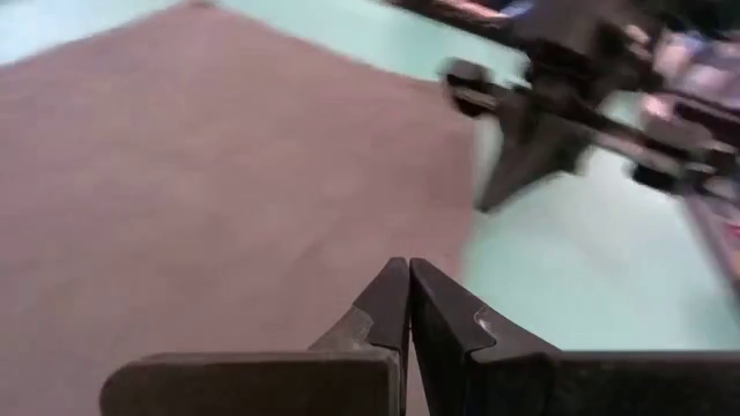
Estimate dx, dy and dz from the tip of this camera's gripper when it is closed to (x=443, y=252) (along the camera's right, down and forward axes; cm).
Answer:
(4.1, 1.1, 16.3)

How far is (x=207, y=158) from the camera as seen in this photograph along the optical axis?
27.4 cm

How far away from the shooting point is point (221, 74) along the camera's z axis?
35.2 centimetres

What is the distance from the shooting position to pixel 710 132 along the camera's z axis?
21.4 cm

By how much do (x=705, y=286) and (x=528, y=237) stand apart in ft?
0.550

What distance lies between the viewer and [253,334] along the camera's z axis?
0.196 meters

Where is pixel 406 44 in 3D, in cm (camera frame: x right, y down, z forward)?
(4.5, -22.8, 50.8)

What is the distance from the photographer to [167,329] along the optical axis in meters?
0.187

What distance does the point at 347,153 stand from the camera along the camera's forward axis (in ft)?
1.056

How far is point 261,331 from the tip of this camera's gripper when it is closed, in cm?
12.1

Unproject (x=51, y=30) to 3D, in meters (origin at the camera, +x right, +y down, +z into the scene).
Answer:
(-0.289, -0.163, 0.332)

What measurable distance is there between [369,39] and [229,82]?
0.717 feet

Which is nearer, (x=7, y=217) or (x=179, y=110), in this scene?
(x=7, y=217)

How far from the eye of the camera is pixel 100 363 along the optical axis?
169 millimetres

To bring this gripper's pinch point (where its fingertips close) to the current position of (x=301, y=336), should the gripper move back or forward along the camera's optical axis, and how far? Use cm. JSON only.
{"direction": "forward", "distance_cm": 9.2}

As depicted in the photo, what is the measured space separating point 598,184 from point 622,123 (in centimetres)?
19.2

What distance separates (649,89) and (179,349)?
307 millimetres

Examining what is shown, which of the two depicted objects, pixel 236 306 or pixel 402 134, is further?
pixel 402 134

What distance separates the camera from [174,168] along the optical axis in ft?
0.851

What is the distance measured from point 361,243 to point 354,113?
15.8 centimetres

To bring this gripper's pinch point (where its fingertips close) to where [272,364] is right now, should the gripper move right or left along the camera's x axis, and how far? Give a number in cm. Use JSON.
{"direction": "left", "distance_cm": 2.0}

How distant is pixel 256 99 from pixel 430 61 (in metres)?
0.253

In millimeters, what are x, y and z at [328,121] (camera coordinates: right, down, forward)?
(-41, -83, 345)

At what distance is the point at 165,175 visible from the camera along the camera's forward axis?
0.254m

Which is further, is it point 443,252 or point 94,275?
point 443,252
